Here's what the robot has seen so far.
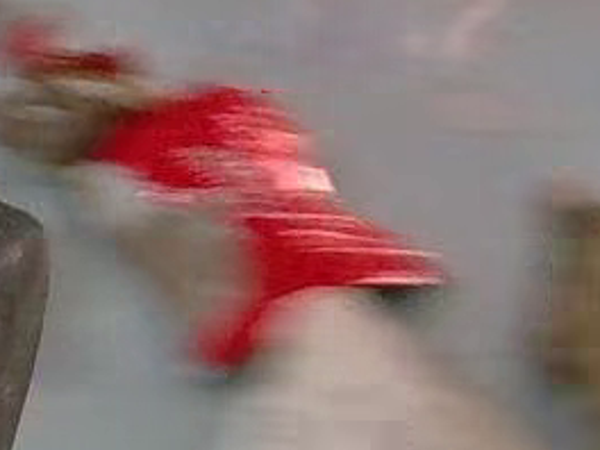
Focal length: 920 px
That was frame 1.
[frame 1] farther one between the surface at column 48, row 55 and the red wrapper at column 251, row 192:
The surface at column 48, row 55
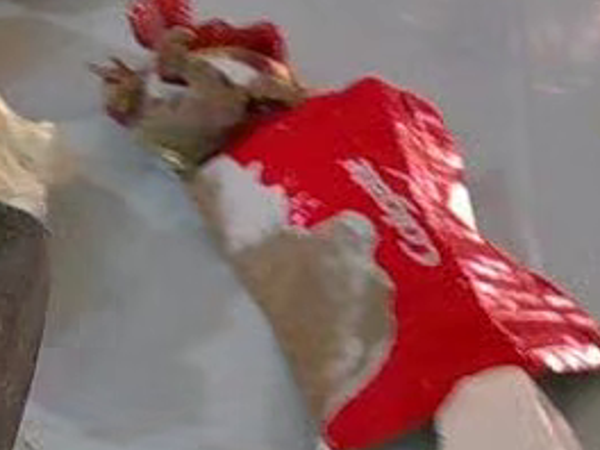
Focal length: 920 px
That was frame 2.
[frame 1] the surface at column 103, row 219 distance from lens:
330 millimetres
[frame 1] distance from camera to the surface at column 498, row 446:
231 millimetres
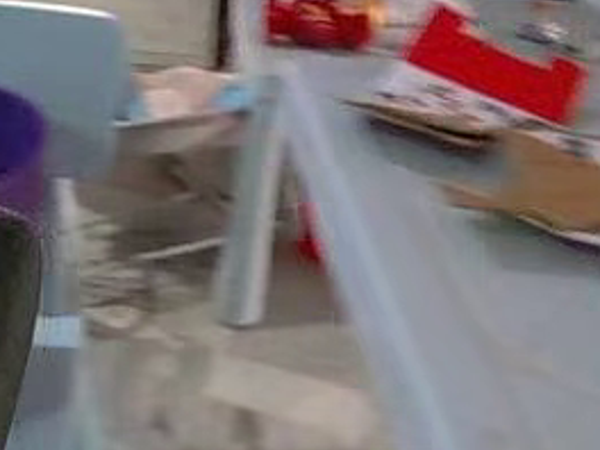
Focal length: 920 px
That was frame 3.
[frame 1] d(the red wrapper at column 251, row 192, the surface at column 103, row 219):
62 millimetres
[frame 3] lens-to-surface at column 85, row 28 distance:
995 millimetres
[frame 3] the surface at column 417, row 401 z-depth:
338 millimetres
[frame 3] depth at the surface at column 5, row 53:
993 millimetres
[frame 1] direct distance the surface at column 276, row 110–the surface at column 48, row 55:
90 millimetres
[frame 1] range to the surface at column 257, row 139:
330 millimetres
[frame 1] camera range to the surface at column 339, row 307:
264 millimetres
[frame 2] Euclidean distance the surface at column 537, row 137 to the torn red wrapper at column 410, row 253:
146 millimetres
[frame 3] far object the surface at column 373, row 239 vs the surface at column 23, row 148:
The surface at column 23, row 148
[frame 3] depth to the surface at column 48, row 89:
1012 millimetres
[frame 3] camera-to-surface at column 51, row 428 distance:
927 millimetres
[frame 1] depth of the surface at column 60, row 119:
338 millimetres
